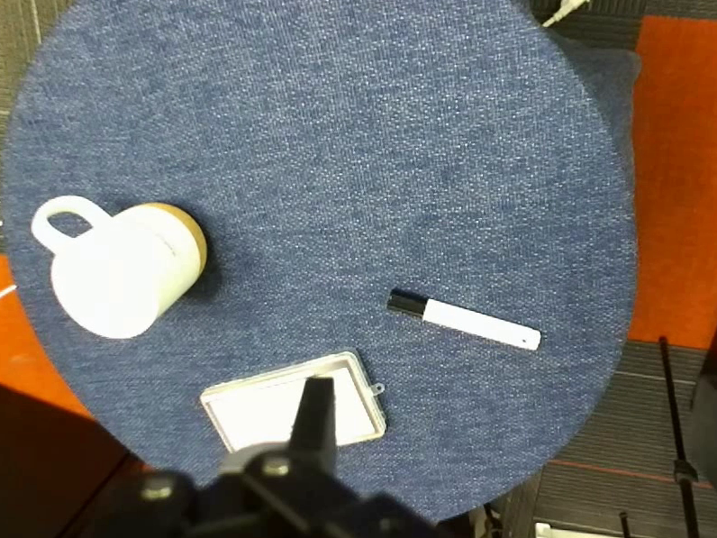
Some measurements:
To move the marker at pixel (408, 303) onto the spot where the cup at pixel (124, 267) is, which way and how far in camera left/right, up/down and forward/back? Left by 22 cm, up by 2 cm, back by 10 cm
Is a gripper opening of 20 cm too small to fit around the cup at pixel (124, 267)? No
